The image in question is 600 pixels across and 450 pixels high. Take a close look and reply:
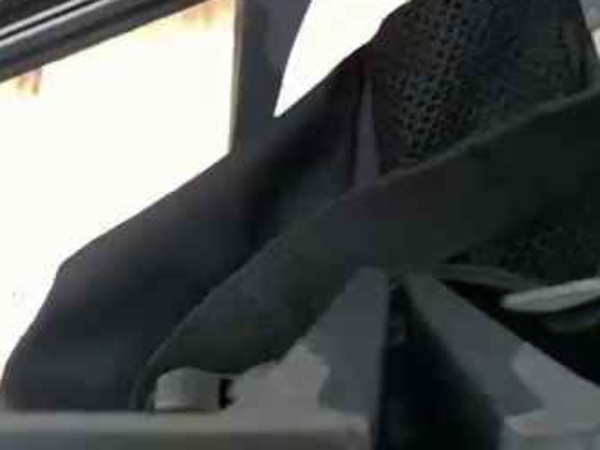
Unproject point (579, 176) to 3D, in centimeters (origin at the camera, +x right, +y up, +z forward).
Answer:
(5.6, 1.0, 11.4)

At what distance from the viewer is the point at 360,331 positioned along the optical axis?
7.8 cm

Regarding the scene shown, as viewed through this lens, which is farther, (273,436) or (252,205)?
(252,205)

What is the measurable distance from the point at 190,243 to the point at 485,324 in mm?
75

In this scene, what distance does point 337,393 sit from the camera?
63mm

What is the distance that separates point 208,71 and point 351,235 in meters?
0.197

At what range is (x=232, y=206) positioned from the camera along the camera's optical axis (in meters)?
0.137

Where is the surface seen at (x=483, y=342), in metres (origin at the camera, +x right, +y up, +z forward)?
(0.024, -0.015, 0.074)

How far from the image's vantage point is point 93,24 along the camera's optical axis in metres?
0.328

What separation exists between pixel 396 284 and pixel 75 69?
0.275 meters

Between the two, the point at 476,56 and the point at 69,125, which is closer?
the point at 476,56

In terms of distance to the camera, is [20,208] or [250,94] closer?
[250,94]

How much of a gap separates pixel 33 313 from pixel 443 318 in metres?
0.197

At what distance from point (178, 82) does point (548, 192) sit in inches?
8.40

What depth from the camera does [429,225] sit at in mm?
111

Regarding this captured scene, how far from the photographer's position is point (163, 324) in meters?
0.131

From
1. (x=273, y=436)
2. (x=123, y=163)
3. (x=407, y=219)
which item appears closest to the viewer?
(x=273, y=436)

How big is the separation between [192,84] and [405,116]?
16.5 cm

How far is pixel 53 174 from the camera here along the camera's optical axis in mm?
278

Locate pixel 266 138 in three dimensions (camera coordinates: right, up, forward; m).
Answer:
(-0.008, 0.021, 0.140)

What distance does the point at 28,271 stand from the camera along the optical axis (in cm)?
24.8

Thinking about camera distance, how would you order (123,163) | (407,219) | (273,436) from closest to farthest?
1. (273,436)
2. (407,219)
3. (123,163)

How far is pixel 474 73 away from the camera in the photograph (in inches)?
5.53
